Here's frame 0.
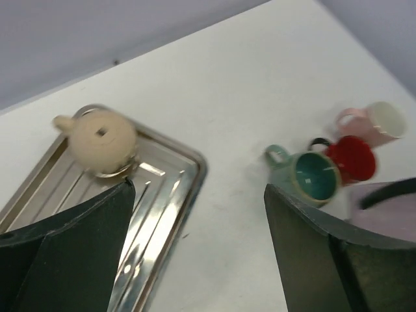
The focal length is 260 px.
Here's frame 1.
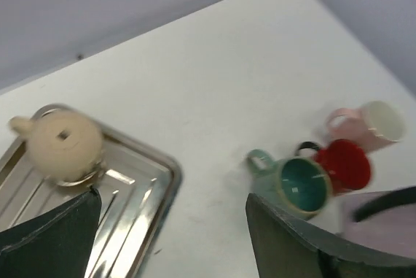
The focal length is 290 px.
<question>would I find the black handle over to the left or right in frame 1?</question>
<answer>Right.</answer>
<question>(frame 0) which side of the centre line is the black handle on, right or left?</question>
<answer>Right.</answer>
